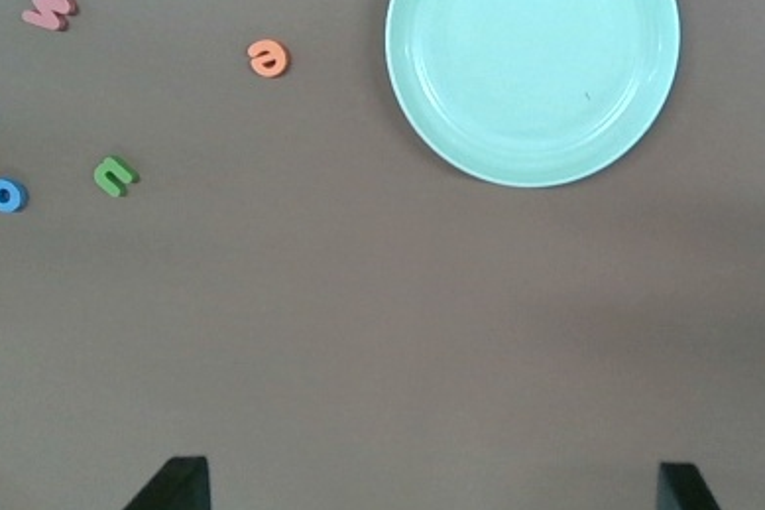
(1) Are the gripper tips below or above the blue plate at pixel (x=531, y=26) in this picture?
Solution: below
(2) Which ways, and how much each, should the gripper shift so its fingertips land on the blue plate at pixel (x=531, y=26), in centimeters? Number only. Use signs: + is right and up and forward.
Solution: (+4.3, +13.8, +38.3)
